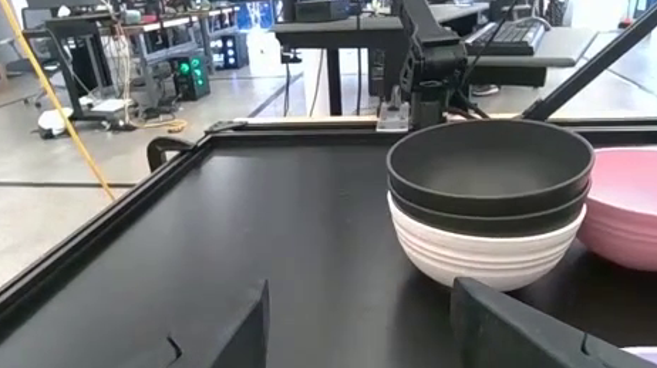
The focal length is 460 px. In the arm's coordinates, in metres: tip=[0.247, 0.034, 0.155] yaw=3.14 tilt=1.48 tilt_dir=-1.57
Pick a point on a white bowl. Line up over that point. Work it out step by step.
White bowl: pixel (482, 247)
Going straight down, the gripper lands: below the image
Error right in the image ≈ 0.091 m
Error up in the image ≈ 0.175 m
Image right, in the arm's axes = (cos(yaw), sin(yaw)) = (cos(3.14), sin(3.14)) = (-1.000, 0.002)
Image up, in the arm's axes = (-sin(yaw), cos(yaw)) = (-0.002, -1.000)
Move = error right × image right + error up × image up = 0.091 × (-1.000, 0.002) + 0.175 × (-0.002, -1.000) = (-0.091, -0.175) m
Goal = tip + move = (0.247, 0.034) + (-0.091, -0.175) = (0.156, -0.141) m
Distance to move = √((-0.091)² + (-0.175)²) = 0.197 m
Lined up before the move (within 0.02 m)? 0.197 ≥ 0.02, so no
